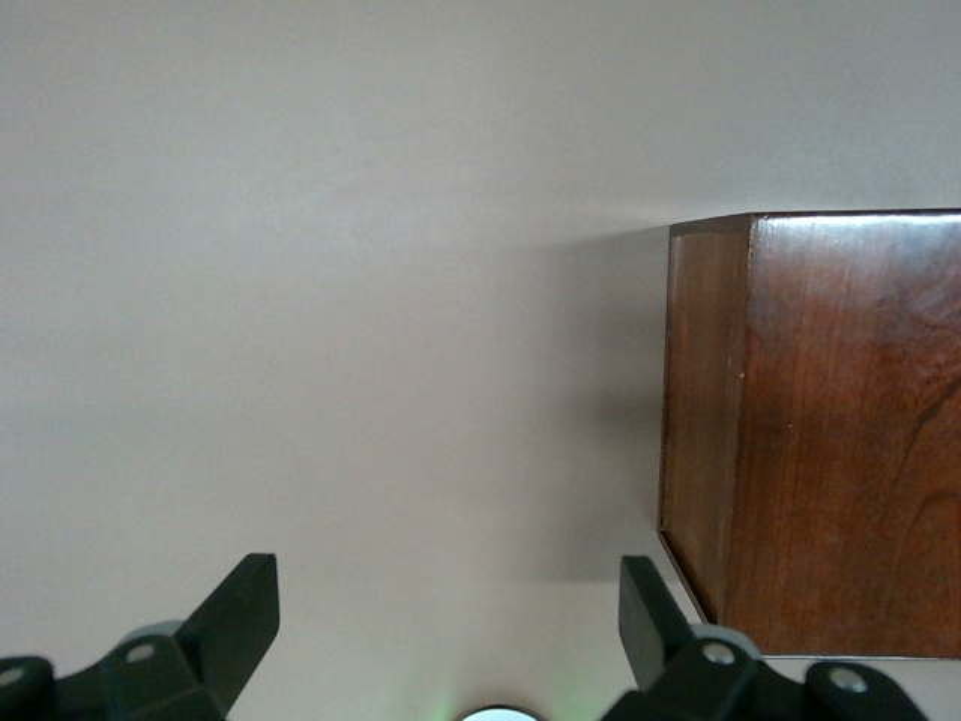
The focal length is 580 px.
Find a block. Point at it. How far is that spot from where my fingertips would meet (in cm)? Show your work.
Where the fingertips would meet: at (448, 587), depth ≈ 16.4 cm
Block: at (813, 454), depth ≈ 42.1 cm
Ahead = object depth − fingertip depth = 42.1 − 16.4 = 25.7 cm
Right of the fingertips ≈ 24.9 cm
Down from the fingertips ≈ 0.1 cm
Distance = √(ahead² + right² + down²) = √(25.7² + 24.9² + 0.1²) = 35.8 cm
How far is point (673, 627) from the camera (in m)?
0.115
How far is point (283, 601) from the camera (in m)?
0.705
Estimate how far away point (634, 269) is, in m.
0.611
